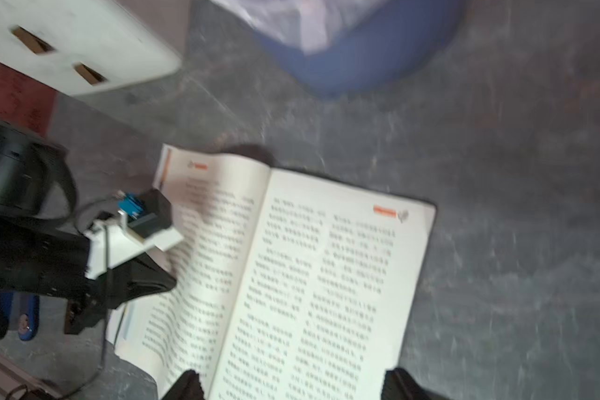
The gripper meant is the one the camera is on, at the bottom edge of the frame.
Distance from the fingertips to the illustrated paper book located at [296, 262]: 9.2 inches.
